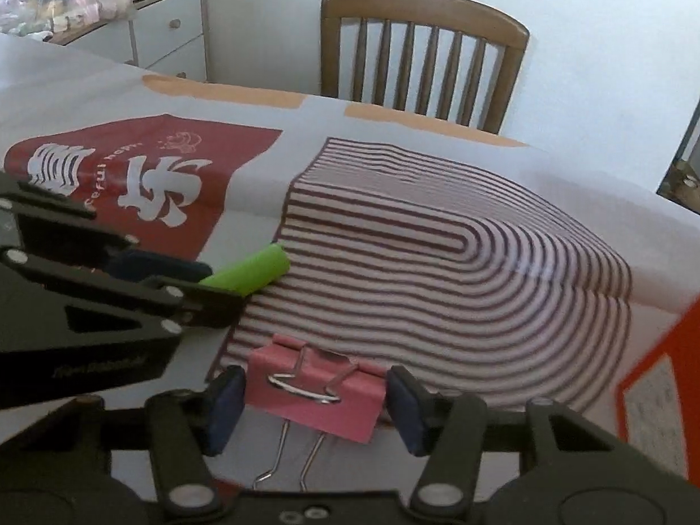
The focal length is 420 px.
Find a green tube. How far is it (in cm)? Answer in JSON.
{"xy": [246, 276], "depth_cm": 20.0}
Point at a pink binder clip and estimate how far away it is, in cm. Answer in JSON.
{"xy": [327, 391], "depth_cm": 13.1}
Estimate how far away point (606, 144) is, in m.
0.870
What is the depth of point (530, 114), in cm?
89.2
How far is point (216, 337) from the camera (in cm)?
19.4
